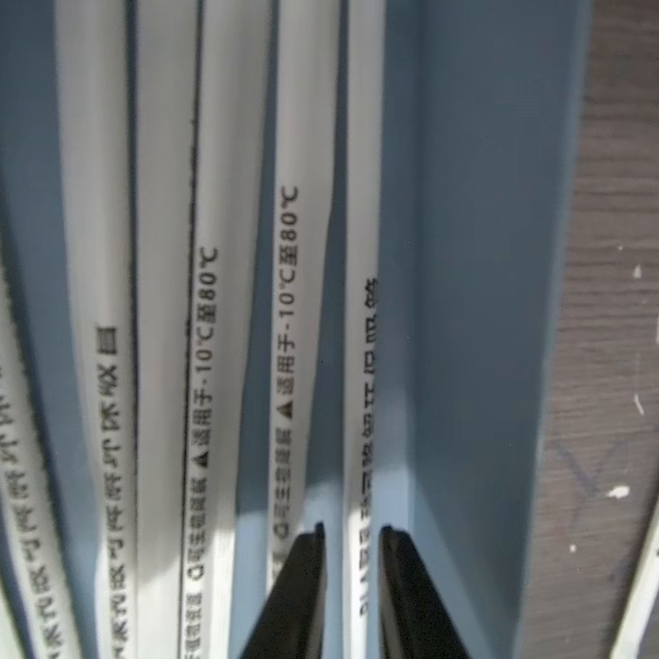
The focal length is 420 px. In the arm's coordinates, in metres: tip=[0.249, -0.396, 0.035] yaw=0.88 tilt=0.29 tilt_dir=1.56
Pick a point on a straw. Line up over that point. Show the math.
Straw: at (361, 382)
Spot straight below the gripper: (331, 519)
Gap right in the picture ≈ 0.008 m
Gap up in the picture ≈ 0.035 m
Picture right, in the arm's axes = (cos(yaw), sin(yaw)) = (cos(0.88), sin(0.88)) = (0.637, 0.771)
Picture up, in the arm's axes = (-sin(yaw), cos(yaw)) = (-0.771, 0.637)
Move = gap right × picture right + gap up × picture up = 0.008 × (0.637, 0.771) + 0.035 × (-0.771, 0.637) = (-0.022, 0.028) m
New position = tip + move = (0.249, -0.396) + (-0.022, 0.028) = (0.227, -0.368) m
Length of the move = √((-0.022)² + 0.028²) = 0.036 m
Lined up already (within 0.02 m)? 0.036 ≥ 0.02, so no
